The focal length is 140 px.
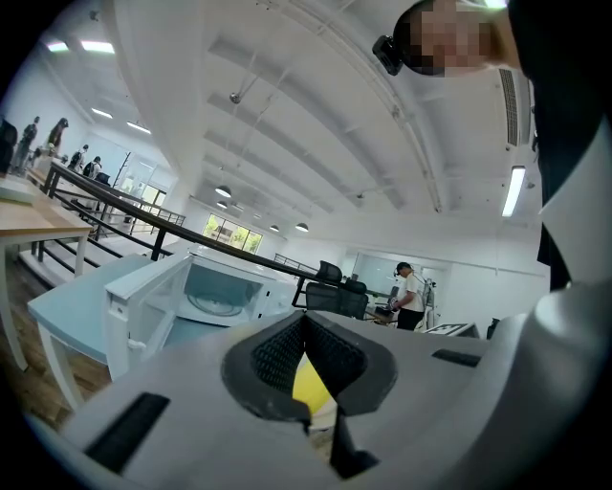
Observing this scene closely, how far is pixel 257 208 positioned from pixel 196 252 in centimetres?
627.9

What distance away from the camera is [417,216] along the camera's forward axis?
359.6cm

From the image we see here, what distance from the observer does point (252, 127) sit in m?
2.84

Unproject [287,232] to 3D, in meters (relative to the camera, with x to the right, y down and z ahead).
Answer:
(-0.799, -0.466, 6.255)

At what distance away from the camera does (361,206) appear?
4.80 metres

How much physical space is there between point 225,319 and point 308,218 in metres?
6.49

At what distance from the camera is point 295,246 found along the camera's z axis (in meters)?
6.01

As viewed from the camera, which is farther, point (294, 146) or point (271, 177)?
point (271, 177)

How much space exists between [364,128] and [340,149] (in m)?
0.82

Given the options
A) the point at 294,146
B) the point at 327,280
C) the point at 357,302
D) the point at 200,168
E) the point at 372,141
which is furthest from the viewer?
the point at 200,168

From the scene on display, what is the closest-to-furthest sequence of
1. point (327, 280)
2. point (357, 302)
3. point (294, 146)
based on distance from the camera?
point (327, 280)
point (357, 302)
point (294, 146)

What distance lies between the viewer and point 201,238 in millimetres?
999

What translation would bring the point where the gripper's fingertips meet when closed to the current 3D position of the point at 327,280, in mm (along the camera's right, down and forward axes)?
(198, 308, 1221)

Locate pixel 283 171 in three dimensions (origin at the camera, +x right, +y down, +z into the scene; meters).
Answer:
(-0.731, -2.348, 4.472)

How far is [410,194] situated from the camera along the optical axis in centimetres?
323.2

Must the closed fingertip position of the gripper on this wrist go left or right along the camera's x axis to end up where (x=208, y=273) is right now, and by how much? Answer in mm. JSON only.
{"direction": "left", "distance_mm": 478}

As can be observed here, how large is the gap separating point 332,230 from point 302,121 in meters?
3.94

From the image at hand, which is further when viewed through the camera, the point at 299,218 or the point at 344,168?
the point at 299,218

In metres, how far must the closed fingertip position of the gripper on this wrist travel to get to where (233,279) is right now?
0.69

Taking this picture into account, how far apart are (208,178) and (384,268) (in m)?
7.65

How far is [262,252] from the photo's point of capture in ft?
20.30

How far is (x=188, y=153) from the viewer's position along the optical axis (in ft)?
11.71

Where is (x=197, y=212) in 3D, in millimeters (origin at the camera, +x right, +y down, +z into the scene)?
(-4461, -1231, 5099)

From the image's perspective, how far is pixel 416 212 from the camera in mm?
3687

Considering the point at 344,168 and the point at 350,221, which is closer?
the point at 344,168

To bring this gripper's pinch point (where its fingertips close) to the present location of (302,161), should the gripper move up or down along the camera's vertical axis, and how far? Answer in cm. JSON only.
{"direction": "up", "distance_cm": 225.1}

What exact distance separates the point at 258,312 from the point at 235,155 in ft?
16.55
